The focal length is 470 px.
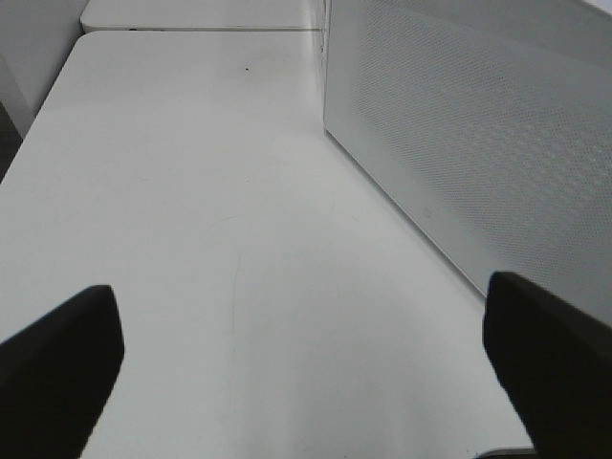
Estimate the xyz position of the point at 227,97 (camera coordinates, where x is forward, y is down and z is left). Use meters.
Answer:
(0.601, -0.142, 0.098)

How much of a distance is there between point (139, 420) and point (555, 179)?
0.326 m

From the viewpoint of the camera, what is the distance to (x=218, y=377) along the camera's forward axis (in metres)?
0.363

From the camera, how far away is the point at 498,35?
0.294 metres

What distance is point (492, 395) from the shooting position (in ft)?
1.169

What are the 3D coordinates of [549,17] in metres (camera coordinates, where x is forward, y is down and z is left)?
(0.260, -0.104, -0.134)

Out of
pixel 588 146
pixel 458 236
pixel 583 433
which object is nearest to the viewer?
pixel 583 433

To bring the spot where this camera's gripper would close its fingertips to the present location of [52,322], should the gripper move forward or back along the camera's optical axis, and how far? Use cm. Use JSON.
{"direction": "back", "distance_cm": 2.4}

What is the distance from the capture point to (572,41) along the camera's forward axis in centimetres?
25.4

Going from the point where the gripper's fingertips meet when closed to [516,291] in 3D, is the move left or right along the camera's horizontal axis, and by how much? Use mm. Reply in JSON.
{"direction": "right", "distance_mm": 48}

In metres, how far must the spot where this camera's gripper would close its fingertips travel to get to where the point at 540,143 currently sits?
0.240

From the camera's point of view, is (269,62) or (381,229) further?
(269,62)

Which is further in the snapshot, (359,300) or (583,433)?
(359,300)

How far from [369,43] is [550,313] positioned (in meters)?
0.358

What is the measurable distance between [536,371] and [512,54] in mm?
242

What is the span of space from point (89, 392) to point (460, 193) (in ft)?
1.079

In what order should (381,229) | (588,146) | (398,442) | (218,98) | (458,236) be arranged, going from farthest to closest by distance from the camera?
(218,98), (381,229), (458,236), (398,442), (588,146)

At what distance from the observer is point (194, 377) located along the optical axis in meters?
0.363

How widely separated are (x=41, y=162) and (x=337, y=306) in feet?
1.184

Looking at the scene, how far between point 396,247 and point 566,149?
0.631ft

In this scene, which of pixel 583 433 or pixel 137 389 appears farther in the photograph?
pixel 137 389

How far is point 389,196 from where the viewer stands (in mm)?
483

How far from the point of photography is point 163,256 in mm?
437

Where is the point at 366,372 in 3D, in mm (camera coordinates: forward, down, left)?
(367, 127, -48)

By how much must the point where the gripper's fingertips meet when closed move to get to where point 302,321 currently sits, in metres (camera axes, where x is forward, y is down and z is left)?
(0.274, 0.063, 0.001)

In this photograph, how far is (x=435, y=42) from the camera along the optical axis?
1.124ft

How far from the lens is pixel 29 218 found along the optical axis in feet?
1.528
